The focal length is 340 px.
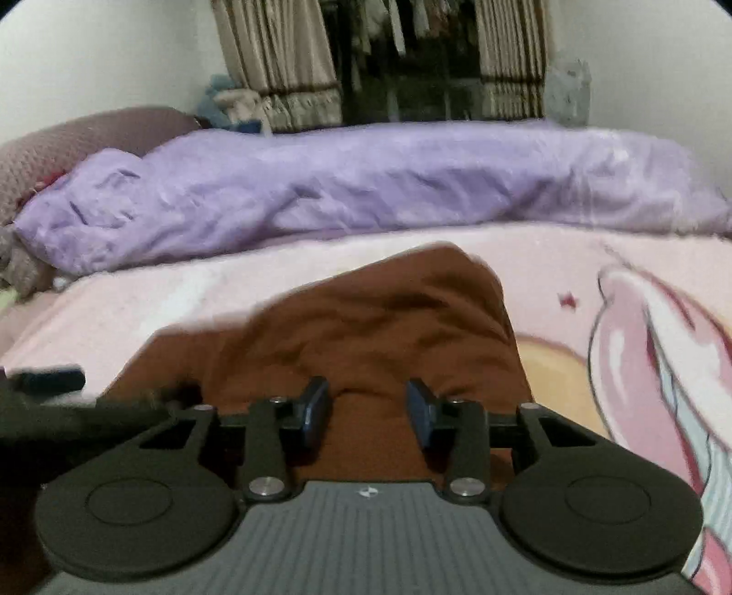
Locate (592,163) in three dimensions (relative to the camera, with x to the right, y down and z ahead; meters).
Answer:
(0.434, -0.276, 0.511)

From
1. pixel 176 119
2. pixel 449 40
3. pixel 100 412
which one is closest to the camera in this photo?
pixel 100 412

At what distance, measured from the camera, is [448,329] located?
16.0cm

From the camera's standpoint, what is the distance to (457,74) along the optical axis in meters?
2.750

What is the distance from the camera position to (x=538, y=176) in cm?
43.6

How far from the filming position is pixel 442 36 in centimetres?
229.4

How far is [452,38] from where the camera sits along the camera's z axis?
2362mm

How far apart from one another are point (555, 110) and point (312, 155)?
2.099m

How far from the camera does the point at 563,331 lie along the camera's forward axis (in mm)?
266

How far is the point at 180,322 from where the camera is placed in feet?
1.158

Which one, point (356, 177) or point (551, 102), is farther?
point (551, 102)

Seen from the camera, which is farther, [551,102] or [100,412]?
[551,102]

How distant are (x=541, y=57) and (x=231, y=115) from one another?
228.1 centimetres

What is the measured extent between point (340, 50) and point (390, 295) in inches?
125.28

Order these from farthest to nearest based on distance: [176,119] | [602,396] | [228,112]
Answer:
[228,112]
[176,119]
[602,396]

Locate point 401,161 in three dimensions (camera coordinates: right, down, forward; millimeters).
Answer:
(59, -247, 547)

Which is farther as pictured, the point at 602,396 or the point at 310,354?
the point at 602,396

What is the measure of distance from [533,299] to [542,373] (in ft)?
0.331

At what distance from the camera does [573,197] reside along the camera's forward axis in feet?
1.401

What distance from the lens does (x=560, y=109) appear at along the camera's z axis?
1788 millimetres

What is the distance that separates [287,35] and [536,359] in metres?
2.512

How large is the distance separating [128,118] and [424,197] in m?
1.734

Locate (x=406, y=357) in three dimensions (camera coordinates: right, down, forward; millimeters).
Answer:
(18, 22, 151)
